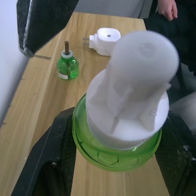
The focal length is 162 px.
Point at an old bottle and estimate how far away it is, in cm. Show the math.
Position in the image: (67, 67)
Endpoints: (67, 41), (67, 79)
Size in pixels = 79 − 41 = 38 px
Physical size ≈ 7.3 cm
Depth = focal length × physical size / size in pixels = 162 × 7.3 / 38 = 31.1 cm
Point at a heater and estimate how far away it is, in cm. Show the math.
Position in the image: (105, 40)
Endpoints: (96, 51), (109, 28)
Size in pixels = √((109 − 96)² + (51 − 28)²) = 26 px
Physical size ≈ 6.1 cm
Depth = focal length × physical size / size in pixels = 162 × 6.1 / 26 = 38.0 cm
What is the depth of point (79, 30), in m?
0.433
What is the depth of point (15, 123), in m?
0.262
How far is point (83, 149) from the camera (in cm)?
7.0
